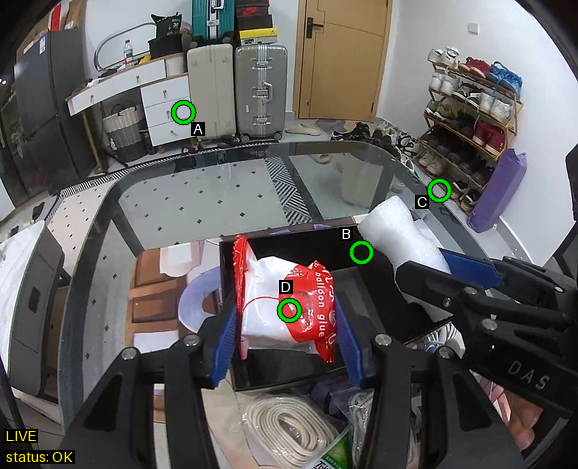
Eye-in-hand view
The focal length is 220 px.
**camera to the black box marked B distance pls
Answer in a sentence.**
Relative to the camera, the black box marked B sits at a depth of 23.5 cm.

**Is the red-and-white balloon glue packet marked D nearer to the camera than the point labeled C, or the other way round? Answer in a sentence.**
For the point labeled C versus the red-and-white balloon glue packet marked D, closer to the camera is the red-and-white balloon glue packet marked D.

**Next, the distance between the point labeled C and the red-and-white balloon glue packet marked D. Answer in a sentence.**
The estimated distance from the red-and-white balloon glue packet marked D to the point labeled C is 160.5 cm.

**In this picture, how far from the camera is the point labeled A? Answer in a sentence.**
The estimated depth of the point labeled A from the camera is 122.0 cm.

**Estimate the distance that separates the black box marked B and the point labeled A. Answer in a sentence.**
The actual distance between the black box marked B and the point labeled A is close to 155.1 cm.

